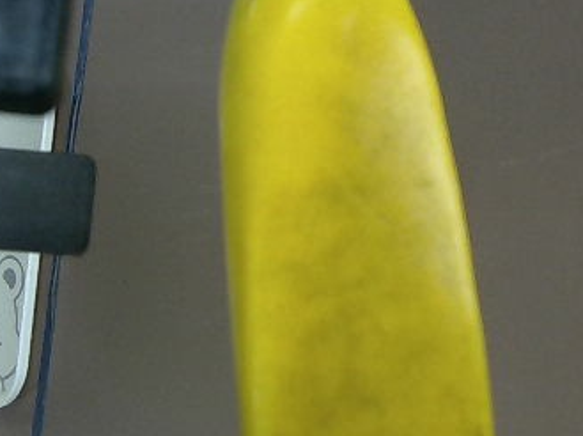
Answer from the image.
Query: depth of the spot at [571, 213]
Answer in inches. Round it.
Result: I'd say 15 inches.
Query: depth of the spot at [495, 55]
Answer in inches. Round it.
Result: I'd say 16 inches.
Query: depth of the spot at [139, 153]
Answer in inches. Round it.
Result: I'd say 22 inches.
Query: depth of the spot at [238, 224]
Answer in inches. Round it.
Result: I'd say 5 inches.
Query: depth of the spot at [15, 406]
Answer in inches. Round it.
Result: I'd say 24 inches.
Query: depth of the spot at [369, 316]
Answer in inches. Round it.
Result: I'd say 4 inches.
